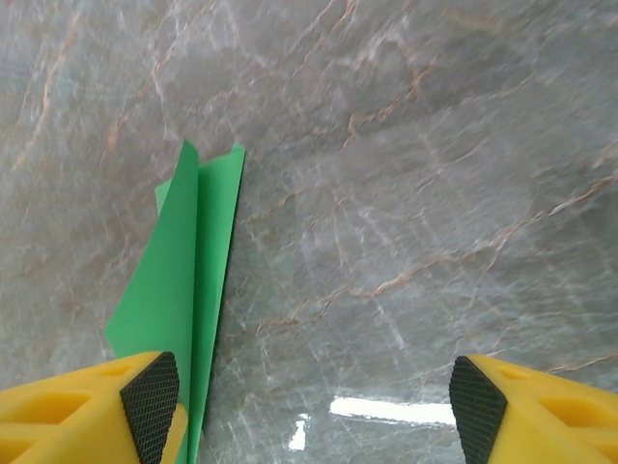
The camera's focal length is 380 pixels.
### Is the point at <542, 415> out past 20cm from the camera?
Nope

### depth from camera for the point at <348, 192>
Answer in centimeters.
~16.6cm

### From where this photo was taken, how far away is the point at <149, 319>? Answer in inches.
~7.3in

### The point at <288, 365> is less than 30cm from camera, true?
Yep

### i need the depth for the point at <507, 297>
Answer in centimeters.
~13.3cm

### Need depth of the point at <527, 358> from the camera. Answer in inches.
~5.2in

